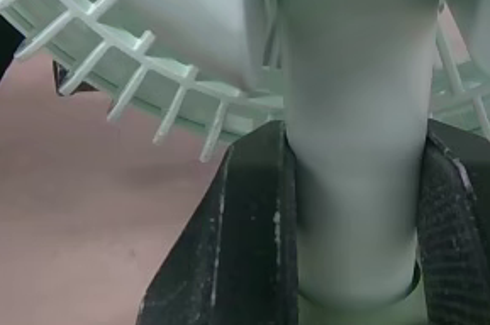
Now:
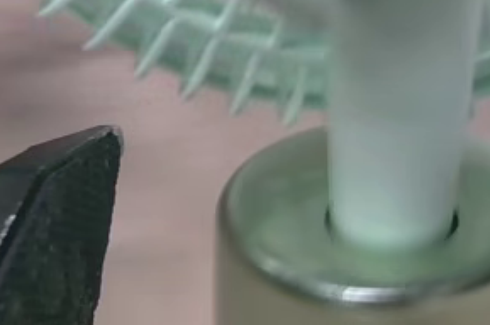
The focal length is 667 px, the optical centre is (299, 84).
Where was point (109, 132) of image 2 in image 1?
on the gripper
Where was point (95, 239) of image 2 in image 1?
on the gripper
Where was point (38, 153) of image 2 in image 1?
on the gripper
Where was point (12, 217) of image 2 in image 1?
on the gripper
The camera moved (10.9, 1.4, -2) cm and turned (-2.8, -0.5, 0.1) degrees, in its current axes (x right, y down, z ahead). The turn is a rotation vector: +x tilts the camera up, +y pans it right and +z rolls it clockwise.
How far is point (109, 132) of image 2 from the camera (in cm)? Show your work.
In image 1: it moves with the camera, so can't triangulate
Estimated depth: about 9.2 cm
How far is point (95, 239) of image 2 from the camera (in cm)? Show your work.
In image 1: it moves with the camera, so can't triangulate
Estimated depth: about 8.5 cm
